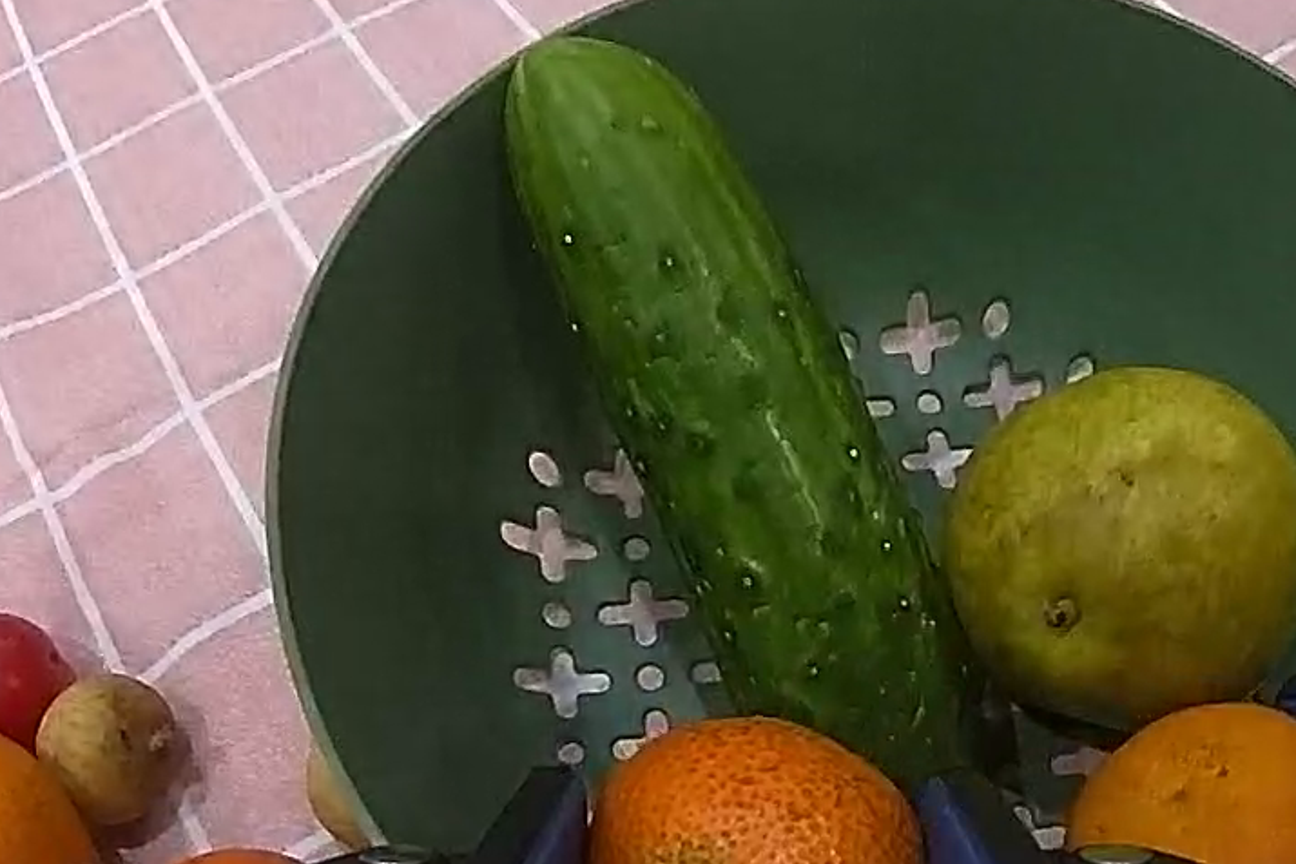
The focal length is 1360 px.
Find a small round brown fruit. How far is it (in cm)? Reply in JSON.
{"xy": [113, 745], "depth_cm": 21.4}
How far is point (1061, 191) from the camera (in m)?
0.26
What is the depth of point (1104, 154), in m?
0.25
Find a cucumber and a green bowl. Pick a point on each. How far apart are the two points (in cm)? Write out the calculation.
Cucumber: pixel (727, 386), depth ≈ 20.2 cm
Green bowl: pixel (1019, 182), depth ≈ 26.3 cm
Gap across the image ≈ 7.2 cm
Depth gap = 26.3 − 20.2 = 6.1 cm
Straight-line distance = √(gap across the image² + depth gap²) = √(7.2² + 6.1²) = 9.4 cm
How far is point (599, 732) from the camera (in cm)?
24.4
